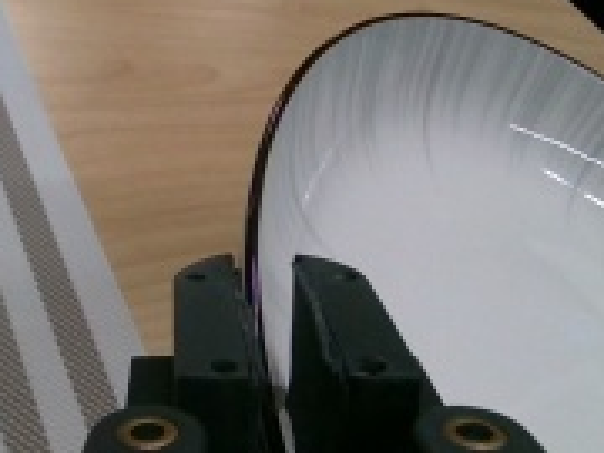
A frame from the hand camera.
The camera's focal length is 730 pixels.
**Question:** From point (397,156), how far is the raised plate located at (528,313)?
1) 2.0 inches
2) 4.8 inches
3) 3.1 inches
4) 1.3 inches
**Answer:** 1

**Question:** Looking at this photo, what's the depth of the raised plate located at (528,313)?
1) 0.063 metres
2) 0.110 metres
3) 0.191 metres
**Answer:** 3

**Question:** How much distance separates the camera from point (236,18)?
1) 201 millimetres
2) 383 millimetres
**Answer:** 2

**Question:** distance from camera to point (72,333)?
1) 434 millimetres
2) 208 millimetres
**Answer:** 2

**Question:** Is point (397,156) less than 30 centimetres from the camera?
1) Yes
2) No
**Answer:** 1

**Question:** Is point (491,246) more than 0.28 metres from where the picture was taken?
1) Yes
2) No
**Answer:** 2

